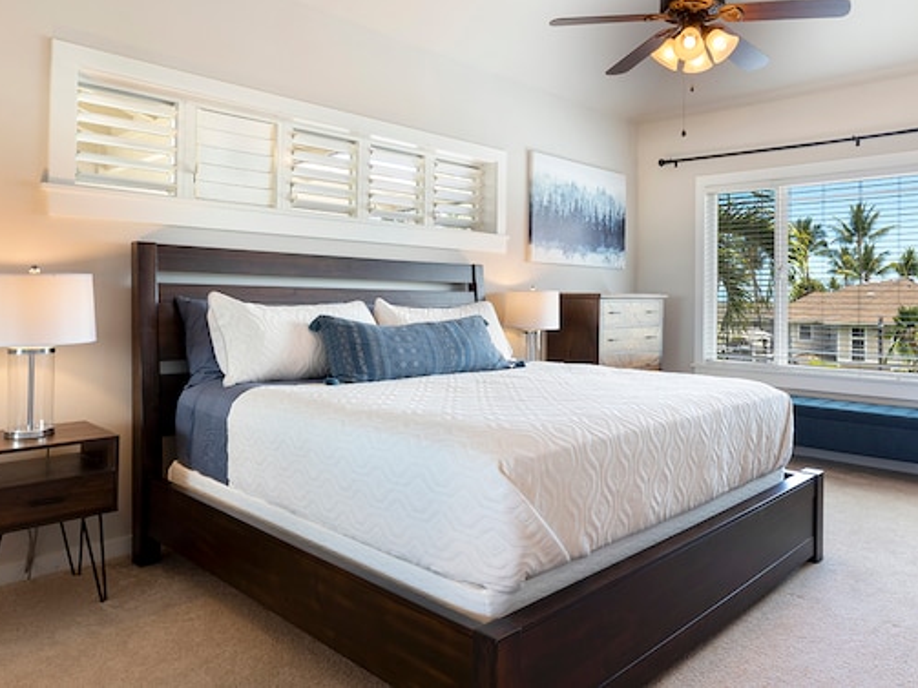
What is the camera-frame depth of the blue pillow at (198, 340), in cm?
295.5
